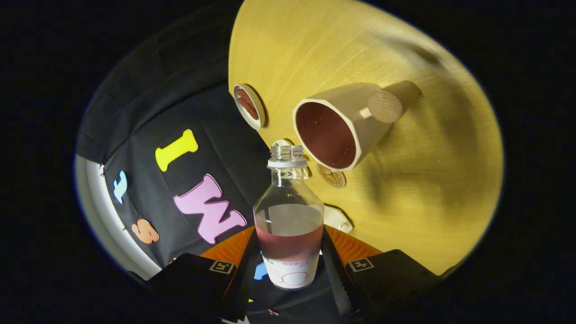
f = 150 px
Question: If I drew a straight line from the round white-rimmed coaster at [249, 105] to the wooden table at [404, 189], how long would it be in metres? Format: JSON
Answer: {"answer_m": 0.569}

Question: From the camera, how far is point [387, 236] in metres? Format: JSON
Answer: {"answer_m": 0.331}

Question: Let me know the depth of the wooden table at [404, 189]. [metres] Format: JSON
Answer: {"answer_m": 0.219}

